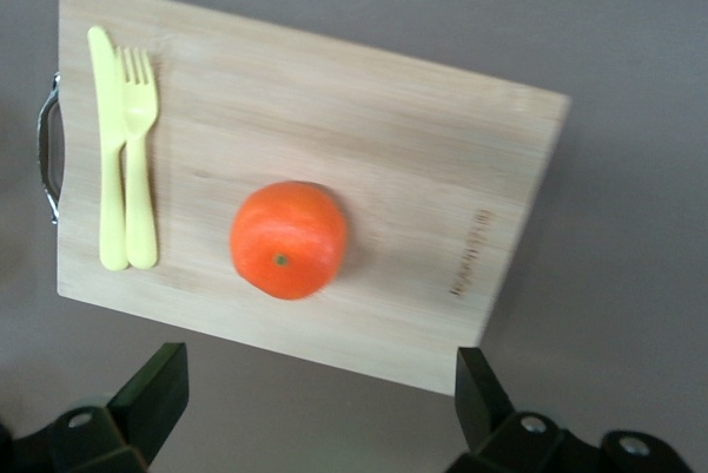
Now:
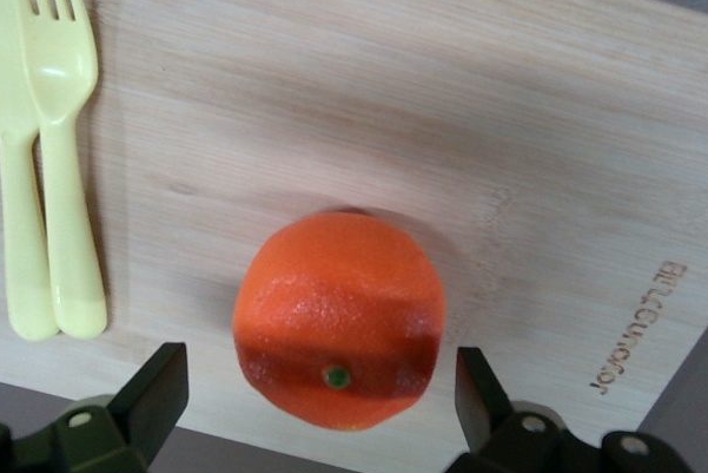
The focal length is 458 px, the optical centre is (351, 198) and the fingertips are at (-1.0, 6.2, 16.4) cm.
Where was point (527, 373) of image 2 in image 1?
[410, 285]
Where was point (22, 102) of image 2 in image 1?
[117, 127]
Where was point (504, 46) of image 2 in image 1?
[370, 91]
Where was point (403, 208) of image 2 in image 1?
[325, 181]
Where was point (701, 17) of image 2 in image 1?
[472, 74]
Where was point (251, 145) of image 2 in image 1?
[240, 148]
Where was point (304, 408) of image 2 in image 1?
[267, 284]
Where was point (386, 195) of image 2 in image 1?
[315, 174]
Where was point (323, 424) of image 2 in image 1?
[278, 293]
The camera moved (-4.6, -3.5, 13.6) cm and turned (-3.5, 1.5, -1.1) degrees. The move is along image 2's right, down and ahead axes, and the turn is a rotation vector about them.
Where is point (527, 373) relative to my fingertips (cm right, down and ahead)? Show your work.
Same point in image 1: (410, 285)
Lens distortion: small
Corrected for the turn = (410, 285) rotated by (3.5, -1.5, 1.1) degrees = (396, 257)
Shift in x = 396 − 527 = -131 px
Pixels from centre = 396 − 351 = 45 px
Depth = (focal length × move right − pixels from centre × move ahead) / shift = (458 × (-4.6) − 45 × 13.6) / (-131) = (-2106.8 − 612) / (-131) = -2718.8 / (-131) = 20.8 cm
Right of the camera = (x − centre x) × depth / focal length = (527 − 351) × 20.8 / 458 = 8.0 cm
Down from the camera = (y − centre y) × depth / focal length = (373 − 198) × 20.8 / 458 = 7.9 cm
From the fingertips = (right, down, depth) − fingertips = (8.0, 7.9, 20.8) − (-1.0, 6.2, 16.4) = (9.0, 1.7, 4.4) cm
If I closed now, would that point be between the fingertips? no
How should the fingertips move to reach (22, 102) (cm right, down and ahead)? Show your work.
Same point in image 1: (117, 127)
Lens distortion: small
Corrected for the turn = (117, 127) rotated by (3.5, -1.5, 1.1) degrees = (100, 92)
Shift in x = 100 − 22 = 78 px
Pixels from centre = 100 − 351 = -251 px
Depth = (focal length × move right − pixels from centre × move ahead) / shift = (458 × (-4.6) − (-251) × 13.6) / 78 = (-2106.8 − (-3413.6)) / 78 = 1306.8 / 78 = 16.8 cm
Right of the camera = (x − centre x) × depth / focal length = (22 − 351) × 16.8 / 458 = -12.1 cm
Down from the camera = (y − centre y) × depth / focal length = (102 − 198) × 16.8 / 458 = -3.5 cm
From the fingertips = (right, down, depth) − fingertips = (-12.1, -3.5, 16.8) − (-1.0, 6.2, 16.4) = (-11.1, -9.7, 0.4) cm
If I closed now, would that point be between the fingertips? no
